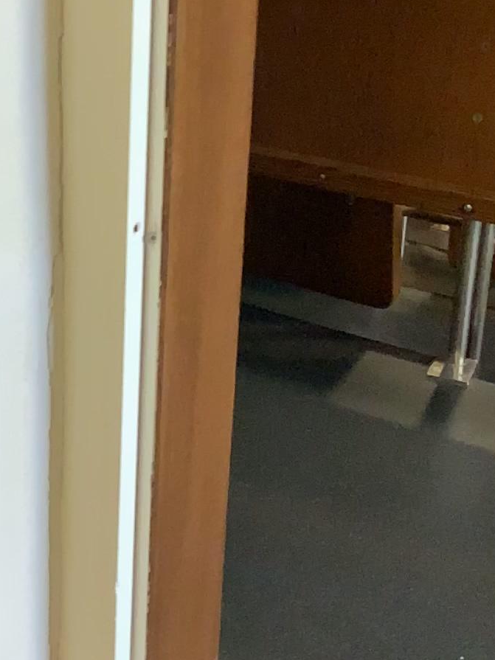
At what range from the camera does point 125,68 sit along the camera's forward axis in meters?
0.67

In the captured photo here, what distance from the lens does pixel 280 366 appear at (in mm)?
1710

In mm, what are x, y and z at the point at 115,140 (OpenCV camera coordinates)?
(-78, -112, 689)

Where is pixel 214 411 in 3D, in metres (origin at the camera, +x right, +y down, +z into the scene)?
(-0.02, 0.06, 0.87)

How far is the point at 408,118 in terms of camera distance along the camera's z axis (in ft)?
5.27

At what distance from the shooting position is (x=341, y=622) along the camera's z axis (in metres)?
1.21

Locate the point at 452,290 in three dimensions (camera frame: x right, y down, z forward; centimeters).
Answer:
(32, -6, 183)

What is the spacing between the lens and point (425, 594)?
1.26 m

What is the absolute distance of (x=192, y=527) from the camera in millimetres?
895

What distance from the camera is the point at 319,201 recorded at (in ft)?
6.16

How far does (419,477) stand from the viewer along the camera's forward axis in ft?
4.80

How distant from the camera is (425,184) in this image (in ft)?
5.35
